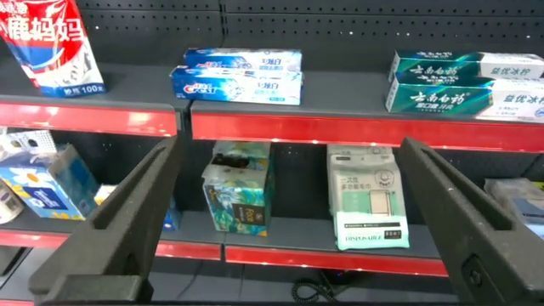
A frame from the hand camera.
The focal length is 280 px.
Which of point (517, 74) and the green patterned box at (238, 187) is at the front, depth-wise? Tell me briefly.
Point (517, 74) is nearer the lens.

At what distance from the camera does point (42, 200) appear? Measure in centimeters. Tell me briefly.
Depth: 66.2 cm.

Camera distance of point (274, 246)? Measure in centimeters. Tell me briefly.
The depth is 67.5 cm.

